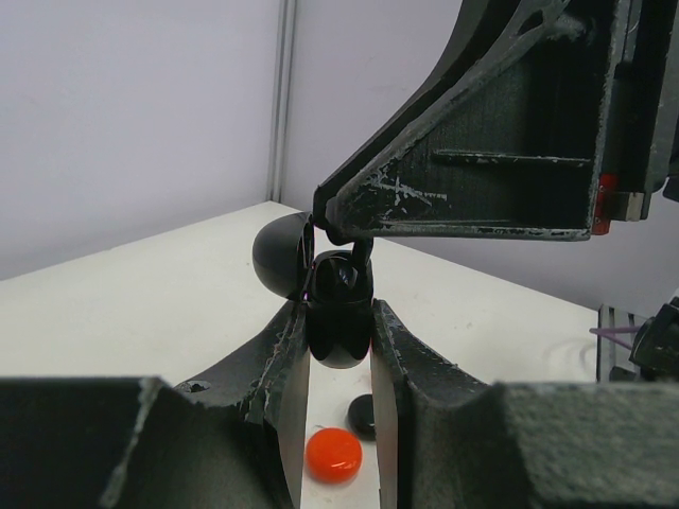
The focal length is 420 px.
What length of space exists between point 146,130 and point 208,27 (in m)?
0.216

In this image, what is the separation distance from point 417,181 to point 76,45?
63.0 centimetres

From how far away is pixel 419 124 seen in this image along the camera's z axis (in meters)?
0.121

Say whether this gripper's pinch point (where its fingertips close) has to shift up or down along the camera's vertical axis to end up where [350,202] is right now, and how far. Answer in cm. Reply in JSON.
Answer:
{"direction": "up", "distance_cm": 3.4}

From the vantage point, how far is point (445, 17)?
72.2 cm

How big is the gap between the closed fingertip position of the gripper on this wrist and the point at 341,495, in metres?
0.255

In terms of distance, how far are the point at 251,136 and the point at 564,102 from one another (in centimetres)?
84.3

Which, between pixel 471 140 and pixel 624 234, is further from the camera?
pixel 624 234

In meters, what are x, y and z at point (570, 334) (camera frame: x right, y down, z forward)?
(0.342, 0.113, 0.612)

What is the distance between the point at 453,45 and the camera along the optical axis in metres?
0.156

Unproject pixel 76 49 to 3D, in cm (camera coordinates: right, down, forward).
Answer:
(-35.5, -28.3, 55.5)

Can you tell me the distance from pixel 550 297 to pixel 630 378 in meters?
0.218

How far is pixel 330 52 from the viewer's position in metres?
0.848

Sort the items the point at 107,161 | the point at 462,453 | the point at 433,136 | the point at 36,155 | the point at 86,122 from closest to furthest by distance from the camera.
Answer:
the point at 462,453
the point at 433,136
the point at 36,155
the point at 86,122
the point at 107,161

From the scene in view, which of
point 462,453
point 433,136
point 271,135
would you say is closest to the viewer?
point 462,453

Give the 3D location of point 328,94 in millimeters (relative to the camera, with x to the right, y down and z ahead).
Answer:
(-24, -347, 879)

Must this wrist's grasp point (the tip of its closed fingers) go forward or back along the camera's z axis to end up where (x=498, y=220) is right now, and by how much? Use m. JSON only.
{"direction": "back", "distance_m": 0.018}

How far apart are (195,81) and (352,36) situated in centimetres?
31.8

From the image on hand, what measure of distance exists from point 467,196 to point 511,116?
1.08 inches

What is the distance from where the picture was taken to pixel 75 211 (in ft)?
2.037

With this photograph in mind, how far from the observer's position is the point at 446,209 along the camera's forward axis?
12.6cm

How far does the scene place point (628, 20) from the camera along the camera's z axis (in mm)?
119

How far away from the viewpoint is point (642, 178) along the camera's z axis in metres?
0.127

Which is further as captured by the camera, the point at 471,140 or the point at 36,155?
the point at 36,155

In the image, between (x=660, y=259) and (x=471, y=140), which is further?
(x=660, y=259)

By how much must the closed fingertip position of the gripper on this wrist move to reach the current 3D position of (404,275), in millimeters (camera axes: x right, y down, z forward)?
(112, 10, 569)

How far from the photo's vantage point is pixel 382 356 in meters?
0.098
